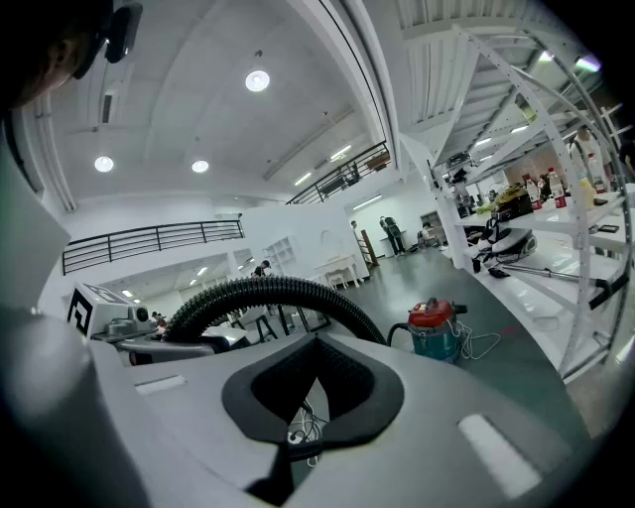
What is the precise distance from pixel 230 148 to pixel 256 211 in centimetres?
284.0

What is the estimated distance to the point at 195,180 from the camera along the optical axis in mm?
4571

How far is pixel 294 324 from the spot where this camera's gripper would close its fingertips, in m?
2.650

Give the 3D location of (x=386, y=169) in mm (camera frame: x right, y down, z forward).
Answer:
(2335, -2985, 4337)

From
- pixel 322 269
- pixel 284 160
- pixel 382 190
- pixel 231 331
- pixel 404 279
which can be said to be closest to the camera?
pixel 231 331

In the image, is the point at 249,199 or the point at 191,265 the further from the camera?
the point at 249,199

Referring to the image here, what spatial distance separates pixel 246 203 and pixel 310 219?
14.828 feet

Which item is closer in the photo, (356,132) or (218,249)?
(218,249)

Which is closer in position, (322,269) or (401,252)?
(322,269)

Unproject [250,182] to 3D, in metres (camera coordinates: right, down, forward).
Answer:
(-3.292, -3.794, 6.660)

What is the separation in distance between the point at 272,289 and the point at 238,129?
6.513 metres

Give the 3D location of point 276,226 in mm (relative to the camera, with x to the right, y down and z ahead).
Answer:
(-1317, -1027, 4750)

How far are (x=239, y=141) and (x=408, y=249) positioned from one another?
25.096ft

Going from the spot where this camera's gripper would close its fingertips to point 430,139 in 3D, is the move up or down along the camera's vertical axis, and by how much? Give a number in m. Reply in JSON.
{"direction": "up", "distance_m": 2.776}

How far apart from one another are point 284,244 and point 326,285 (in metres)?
1.833

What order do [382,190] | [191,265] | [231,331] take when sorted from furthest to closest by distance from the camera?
[382,190], [191,265], [231,331]

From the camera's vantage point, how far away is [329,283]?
3939mm

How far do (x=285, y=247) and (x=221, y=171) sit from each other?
4811 mm

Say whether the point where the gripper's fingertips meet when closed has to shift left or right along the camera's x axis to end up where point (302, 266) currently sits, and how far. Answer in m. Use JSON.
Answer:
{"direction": "left", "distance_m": 0.425}

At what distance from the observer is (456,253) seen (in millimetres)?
1802

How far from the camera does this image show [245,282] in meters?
0.155

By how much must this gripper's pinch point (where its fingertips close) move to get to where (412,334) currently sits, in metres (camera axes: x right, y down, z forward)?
(0.647, 0.461, 0.738)

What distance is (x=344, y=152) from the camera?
7.140 meters

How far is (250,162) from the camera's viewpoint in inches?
227.30

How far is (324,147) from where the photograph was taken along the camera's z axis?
263.88 inches

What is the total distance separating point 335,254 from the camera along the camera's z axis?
396.3 cm

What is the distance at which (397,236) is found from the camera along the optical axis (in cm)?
490.4
